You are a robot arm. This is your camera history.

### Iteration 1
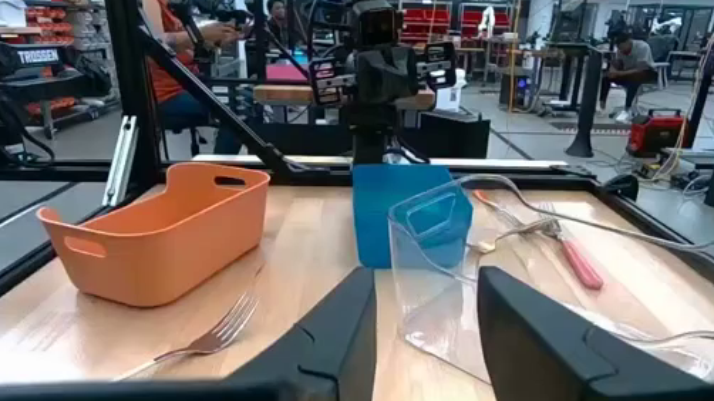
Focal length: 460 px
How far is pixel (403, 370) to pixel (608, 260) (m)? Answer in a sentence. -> The Euclidean distance from pixel (403, 370) to pixel (608, 260) measures 0.311 meters.

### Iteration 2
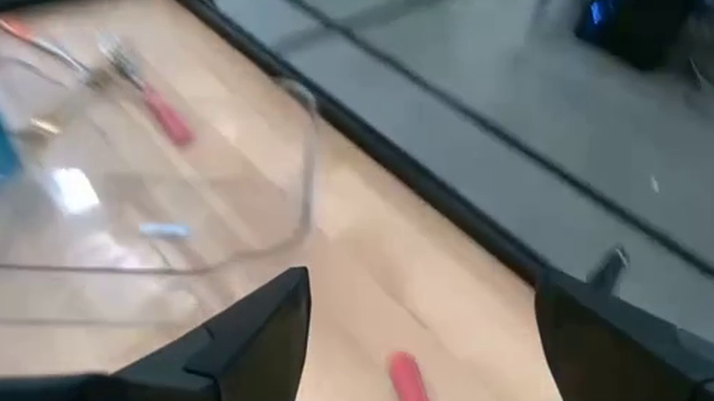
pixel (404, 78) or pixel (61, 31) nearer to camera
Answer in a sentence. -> Between pixel (404, 78) and pixel (61, 31), the one that comes first in depth is pixel (61, 31).
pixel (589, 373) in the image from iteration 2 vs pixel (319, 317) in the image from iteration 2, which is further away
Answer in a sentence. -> Checking pixel (589, 373) in the image from iteration 2 against pixel (319, 317) in the image from iteration 2, the farther from the camera turns out to be pixel (319, 317) in the image from iteration 2.
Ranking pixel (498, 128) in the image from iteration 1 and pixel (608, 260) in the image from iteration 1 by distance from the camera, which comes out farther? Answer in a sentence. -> Comparing pixel (498, 128) in the image from iteration 1 with pixel (608, 260) in the image from iteration 1, the object at greater depth is pixel (498, 128) in the image from iteration 1.

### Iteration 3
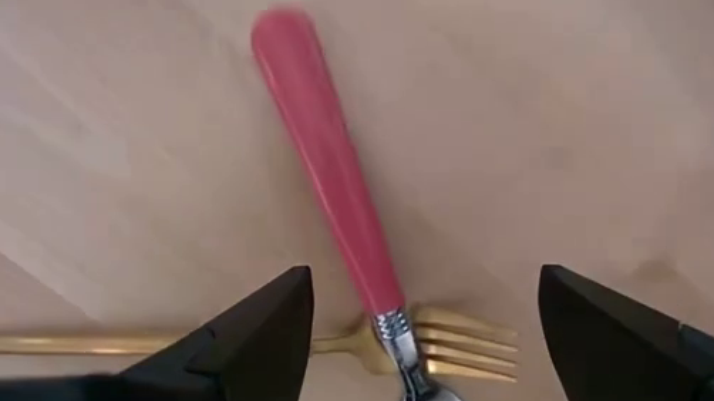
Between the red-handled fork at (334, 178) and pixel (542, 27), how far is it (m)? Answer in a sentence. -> In the real scene, pixel (542, 27) and the red-handled fork at (334, 178) are separated by 0.083 meters, point to point.
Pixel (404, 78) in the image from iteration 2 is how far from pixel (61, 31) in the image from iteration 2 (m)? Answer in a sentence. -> The straight-line distance between pixel (61, 31) in the image from iteration 2 and pixel (404, 78) in the image from iteration 2 is 1.732 meters.
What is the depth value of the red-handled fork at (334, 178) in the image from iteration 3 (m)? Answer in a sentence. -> The picture puts the red-handled fork at (334, 178) in the image from iteration 3 at a depth of 0.141 meters.
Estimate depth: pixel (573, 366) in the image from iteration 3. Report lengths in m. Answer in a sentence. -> The estimated depth of pixel (573, 366) in the image from iteration 3 from the camera is 0.088 meters.
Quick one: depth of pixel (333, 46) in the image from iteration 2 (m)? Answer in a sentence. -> The camera sees pixel (333, 46) in the image from iteration 2 at a depth of 2.300 meters.
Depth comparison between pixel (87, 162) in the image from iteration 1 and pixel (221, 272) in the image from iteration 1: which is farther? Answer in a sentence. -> Of pixel (87, 162) in the image from iteration 1 and pixel (221, 272) in the image from iteration 1, the more remote from the camera is pixel (87, 162) in the image from iteration 1.
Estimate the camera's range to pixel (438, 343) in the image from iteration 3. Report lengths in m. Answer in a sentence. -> Pixel (438, 343) in the image from iteration 3 lies at roughly 0.153 meters from the camera.
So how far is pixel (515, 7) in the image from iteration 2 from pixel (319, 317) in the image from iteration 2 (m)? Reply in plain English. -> Straight-line distance, pixel (515, 7) in the image from iteration 2 to pixel (319, 317) in the image from iteration 2: 2.990 meters.
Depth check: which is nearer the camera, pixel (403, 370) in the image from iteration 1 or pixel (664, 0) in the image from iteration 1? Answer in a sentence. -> Measured from the camera, the closer of pixel (403, 370) in the image from iteration 1 and pixel (664, 0) in the image from iteration 1 is pixel (403, 370) in the image from iteration 1.
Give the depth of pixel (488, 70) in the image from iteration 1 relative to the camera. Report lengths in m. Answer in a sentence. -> The z-distance from the camera to pixel (488, 70) in the image from iteration 1 is 4.499 meters.
